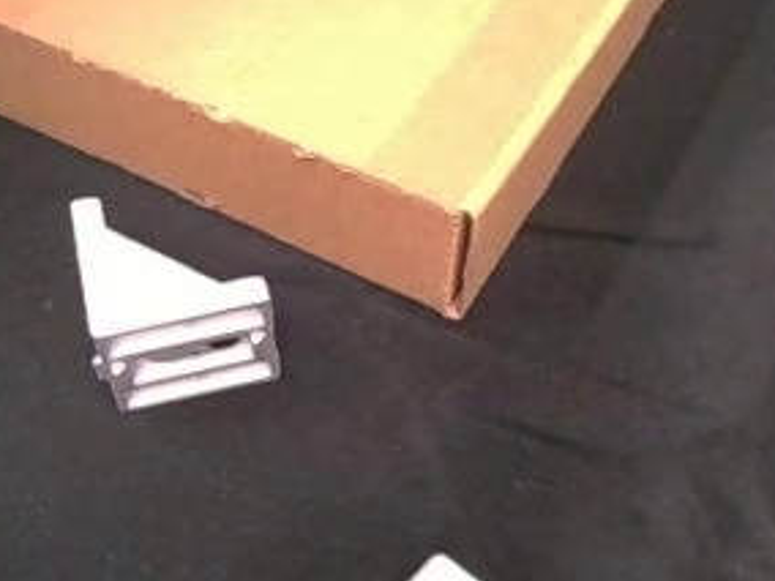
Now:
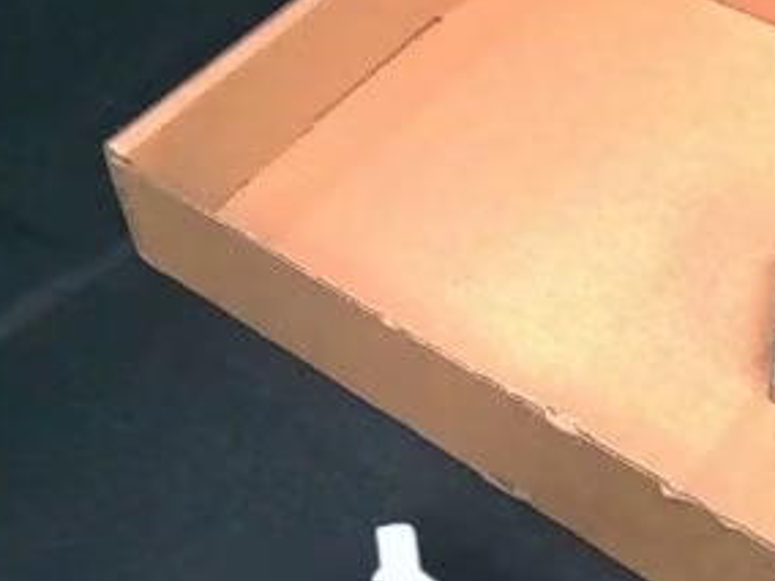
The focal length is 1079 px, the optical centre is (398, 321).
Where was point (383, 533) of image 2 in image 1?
[75, 205]
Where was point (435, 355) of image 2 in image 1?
[118, 79]
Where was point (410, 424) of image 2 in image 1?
[119, 161]
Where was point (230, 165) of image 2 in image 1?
out of view
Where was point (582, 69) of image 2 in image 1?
out of view
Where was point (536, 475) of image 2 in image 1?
[216, 177]
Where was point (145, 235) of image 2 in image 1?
out of view
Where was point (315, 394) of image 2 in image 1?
[38, 148]
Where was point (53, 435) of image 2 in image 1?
out of view
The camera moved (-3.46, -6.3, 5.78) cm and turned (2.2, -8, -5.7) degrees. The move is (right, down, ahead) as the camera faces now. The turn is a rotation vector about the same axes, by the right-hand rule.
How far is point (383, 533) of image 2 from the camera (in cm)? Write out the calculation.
In image 1: (75, 205)
Lens distortion: small
Without the rotation = (75, 205) rotated by (-2.2, 8, 5.7) degrees = (245, 227)
Disparity in y = 227 - 533 = -306 px
Pixels from centre = 227 - 321 = -94 px
Depth = (focal length × move down - pixels from centre × move ahead) / disparity = (1079 × (-6.3) - (-94) × 5.78) / (-306) = (-6797.7 - (-543.32)) / (-306) = -6254.38 / (-306) = 20.4 cm
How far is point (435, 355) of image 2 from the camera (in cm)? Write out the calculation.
In image 1: (118, 79)
Lens distortion: small
Without the rotation = (118, 79) rotated by (-2.2, 8, 5.7) degrees = (298, 109)
Disparity in y = 109 - 355 = -246 px
Pixels from centre = 109 - 321 = -212 px
Depth = (focal length × move down - pixels from centre × move ahead) / disparity = (1079 × (-6.3) - (-212) × 5.78) / (-246) = (-6797.7 - (-1225.36)) / (-246) = -5572.34 / (-246) = 22.7 cm
